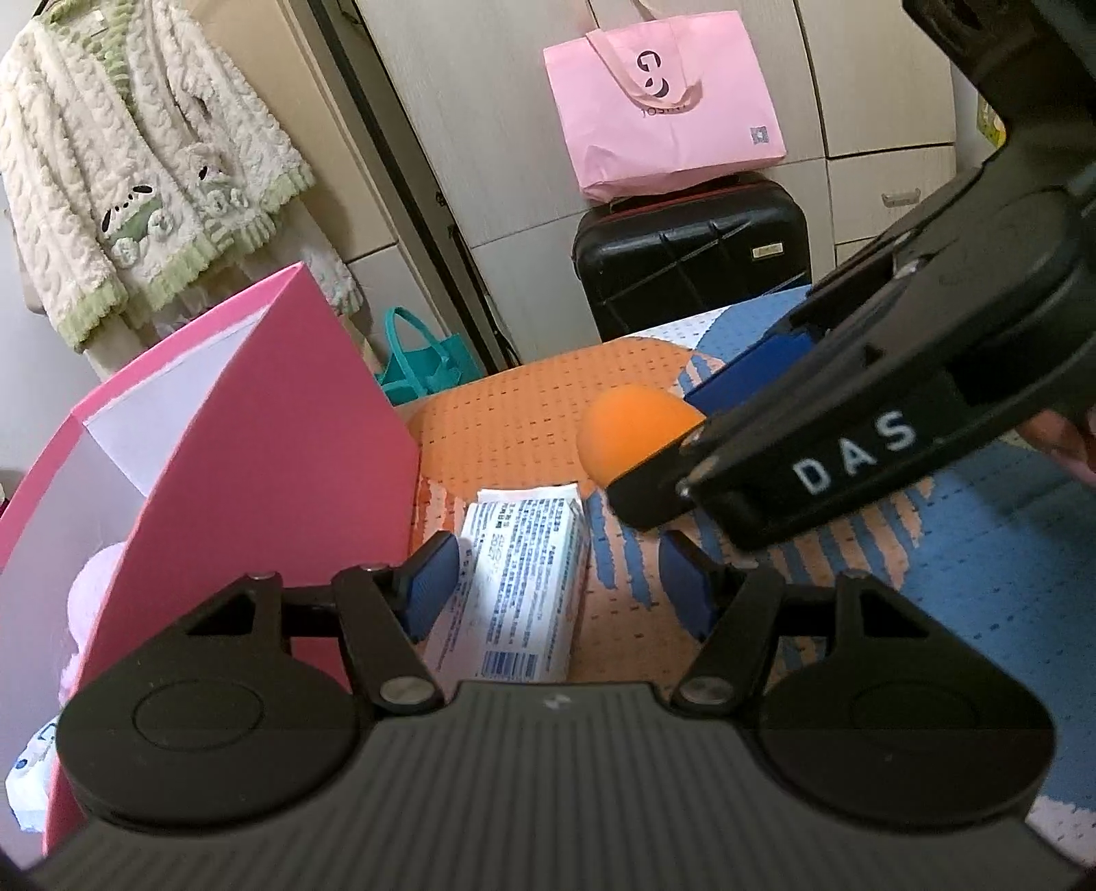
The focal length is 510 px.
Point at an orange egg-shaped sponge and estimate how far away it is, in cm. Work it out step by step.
Location: (629, 422)
Edges: (579, 457), (670, 394)
Apparent span = √((670 - 579)² + (457 - 394)²) = 111 px
True span ≈ 3.7 cm
Distance = focal length × true span / apparent span = 510 × 3.7 / 111 = 17.0 cm
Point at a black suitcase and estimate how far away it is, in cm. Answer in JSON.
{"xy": [652, 261], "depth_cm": 68.1}
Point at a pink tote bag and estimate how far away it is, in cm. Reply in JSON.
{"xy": [664, 106], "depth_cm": 61.3}
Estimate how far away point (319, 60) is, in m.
0.726
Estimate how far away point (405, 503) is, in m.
0.209
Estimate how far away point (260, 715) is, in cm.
4.9
